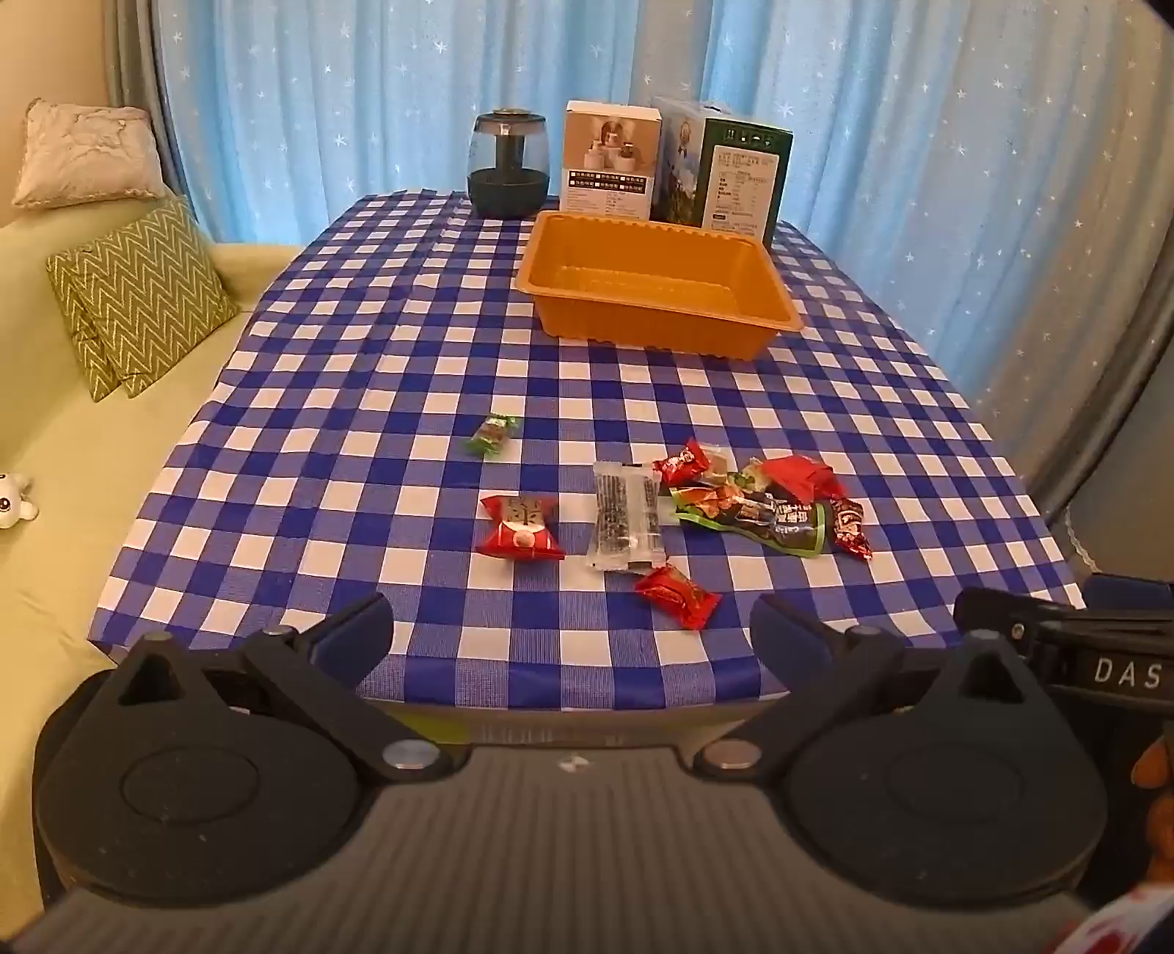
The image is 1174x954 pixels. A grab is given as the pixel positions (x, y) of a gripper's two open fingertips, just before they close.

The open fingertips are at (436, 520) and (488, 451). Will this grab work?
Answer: No

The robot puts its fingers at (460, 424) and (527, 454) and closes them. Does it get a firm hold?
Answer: Yes

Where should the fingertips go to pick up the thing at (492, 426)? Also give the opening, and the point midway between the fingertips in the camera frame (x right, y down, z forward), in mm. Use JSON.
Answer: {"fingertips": [[470, 429], [517, 448]], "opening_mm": 44, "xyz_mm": [-62, -20, 423]}

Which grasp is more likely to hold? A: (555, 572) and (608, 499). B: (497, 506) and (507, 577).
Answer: B

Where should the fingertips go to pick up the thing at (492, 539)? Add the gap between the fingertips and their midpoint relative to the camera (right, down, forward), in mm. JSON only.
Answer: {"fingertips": [[481, 536], [564, 536]], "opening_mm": 54, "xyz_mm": [-32, 46, 352]}

